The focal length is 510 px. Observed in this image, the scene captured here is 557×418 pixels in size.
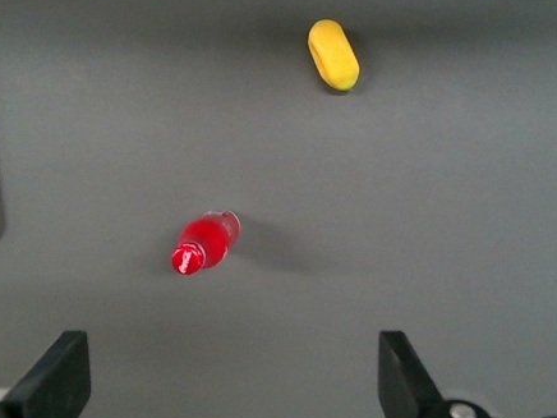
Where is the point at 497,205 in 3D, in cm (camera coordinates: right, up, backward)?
(26.5, 0.6, -62.8)

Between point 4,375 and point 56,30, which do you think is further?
point 4,375

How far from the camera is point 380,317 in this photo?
65.7 centimetres

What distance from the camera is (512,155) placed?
24.37 inches

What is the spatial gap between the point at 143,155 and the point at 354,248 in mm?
292

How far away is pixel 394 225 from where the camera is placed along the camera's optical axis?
0.637 meters

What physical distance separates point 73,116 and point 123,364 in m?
0.332

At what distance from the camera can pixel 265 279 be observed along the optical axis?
25.71 inches

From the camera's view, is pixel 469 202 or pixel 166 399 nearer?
pixel 469 202

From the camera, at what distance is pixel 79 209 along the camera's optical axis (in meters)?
0.652

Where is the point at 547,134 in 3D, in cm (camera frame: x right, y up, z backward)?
(32.1, 8.9, -61.5)

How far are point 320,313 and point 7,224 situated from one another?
0.424 metres

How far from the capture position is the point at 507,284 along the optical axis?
25.32 inches

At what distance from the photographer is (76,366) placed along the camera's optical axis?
13.3 centimetres

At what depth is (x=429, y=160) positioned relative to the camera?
0.623 m

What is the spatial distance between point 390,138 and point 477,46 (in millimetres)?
149

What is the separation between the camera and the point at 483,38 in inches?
23.78

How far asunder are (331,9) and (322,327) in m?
0.399

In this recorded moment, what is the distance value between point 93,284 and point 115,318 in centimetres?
5.4

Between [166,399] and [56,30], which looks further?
[166,399]

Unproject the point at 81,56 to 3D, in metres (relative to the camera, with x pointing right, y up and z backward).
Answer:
(-0.253, 0.194, -0.628)
